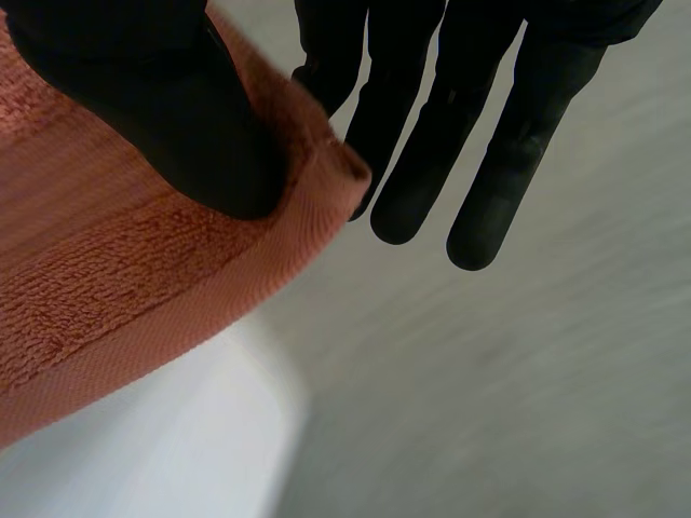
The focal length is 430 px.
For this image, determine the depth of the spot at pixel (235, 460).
Approximately 45.9 centimeters
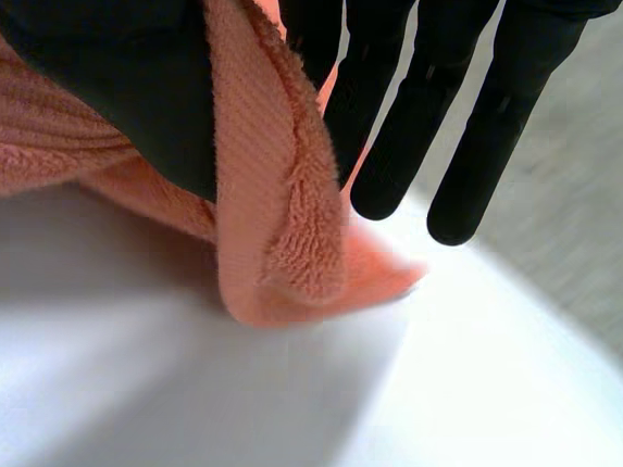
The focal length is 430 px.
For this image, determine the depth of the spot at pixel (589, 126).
Approximately 42.6 centimeters
